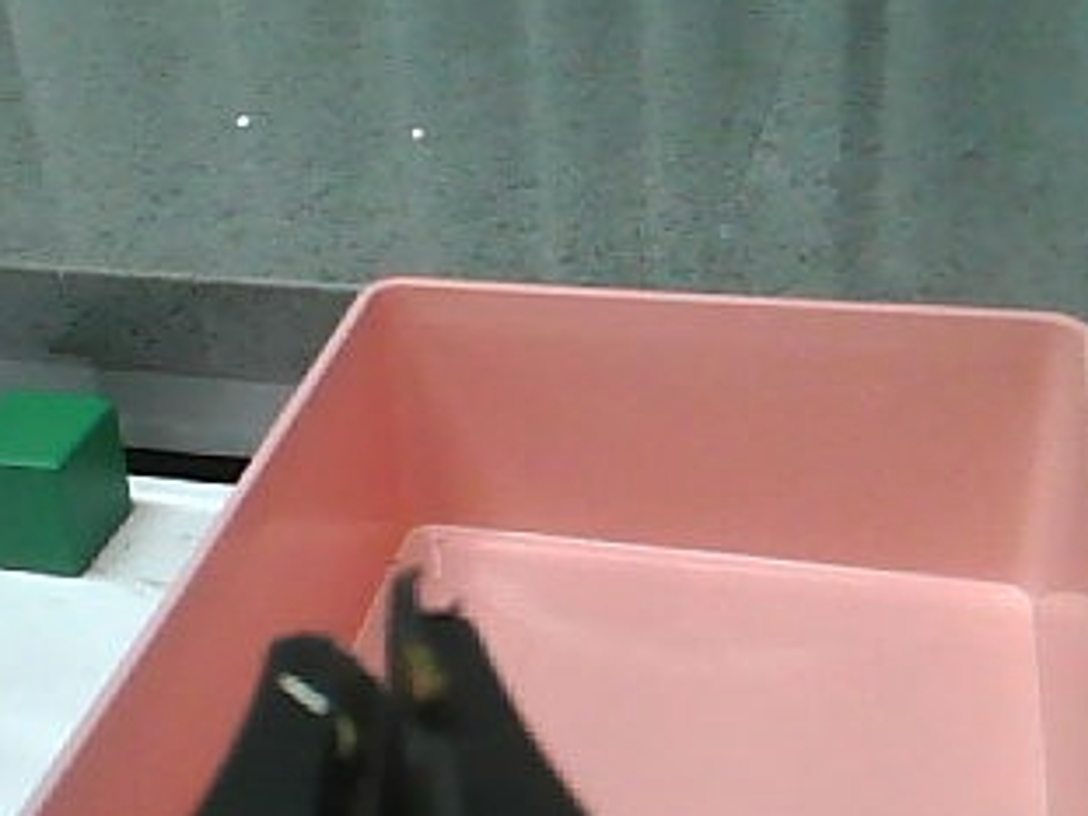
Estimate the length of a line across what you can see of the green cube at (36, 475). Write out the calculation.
True size ≈ 7.2 cm
Edges: (22, 389), (53, 572)
Size in the image = √((53 - 22)² + (572 - 389)²) = 186 px
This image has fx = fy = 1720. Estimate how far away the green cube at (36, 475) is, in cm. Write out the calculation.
Distance from the camera = focal length · true size / size in the image = 1720 · 7.2 / 186 = 66.6 cm
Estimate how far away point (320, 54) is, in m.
0.877
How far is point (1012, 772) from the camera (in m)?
0.508
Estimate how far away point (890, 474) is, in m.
0.579
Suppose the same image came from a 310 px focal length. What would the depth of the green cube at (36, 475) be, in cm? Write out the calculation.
Distance from the camera = focal length · true size / size in the image = 310 · 7.2 / 186 = 12.0 cm
